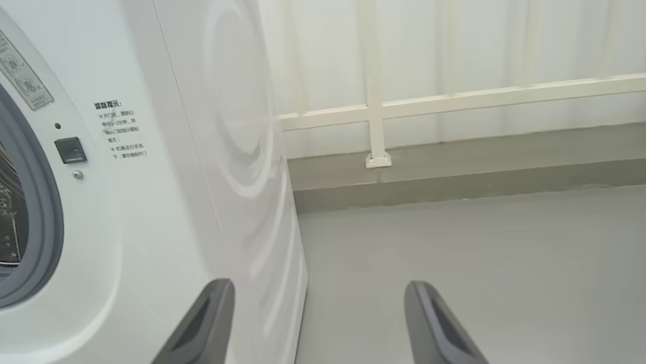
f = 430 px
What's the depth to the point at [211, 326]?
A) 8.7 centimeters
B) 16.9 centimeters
A

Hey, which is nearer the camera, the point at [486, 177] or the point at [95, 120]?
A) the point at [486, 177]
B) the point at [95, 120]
B

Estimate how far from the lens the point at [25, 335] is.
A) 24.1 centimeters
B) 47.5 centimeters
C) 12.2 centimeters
B

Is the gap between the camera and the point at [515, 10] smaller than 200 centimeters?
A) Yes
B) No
A

